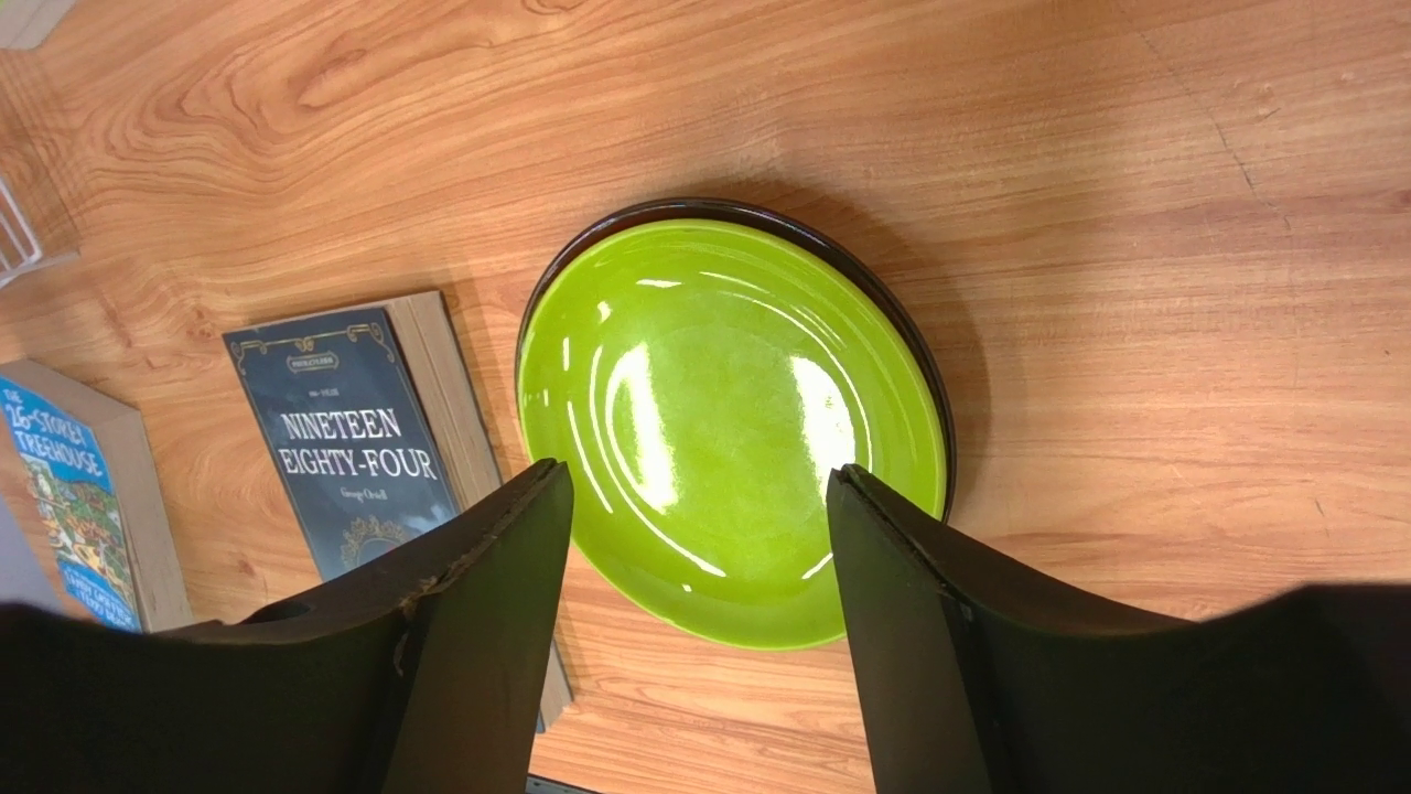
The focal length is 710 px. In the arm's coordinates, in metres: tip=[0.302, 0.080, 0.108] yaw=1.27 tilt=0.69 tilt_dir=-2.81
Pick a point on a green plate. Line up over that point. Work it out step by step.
Green plate: pixel (722, 373)
Spot straight below the gripper: (807, 374)
Offset right in the image ≈ -0.028 m
Offset up in the image ≈ -0.004 m
Image right, in the arm's axes = (cos(yaw), sin(yaw)) = (cos(1.27), sin(1.27)) = (0.296, 0.955)
Image up, in the arm's axes = (-sin(yaw), cos(yaw)) = (-0.955, 0.296)
Move = offset right * image right + offset up * image up = -0.028 * (0.296, 0.955) + (-0.004) * (-0.955, 0.296) = (-0.004, -0.028) m
New position = tip + move = (0.302, 0.080) + (-0.004, -0.028) = (0.298, 0.052) m
Distance to move = sqrt((-0.004)^2 + (-0.028)^2) = 0.028 m
Lined up to begin with (within 0.02 m)? 0.028 >= 0.02, so no
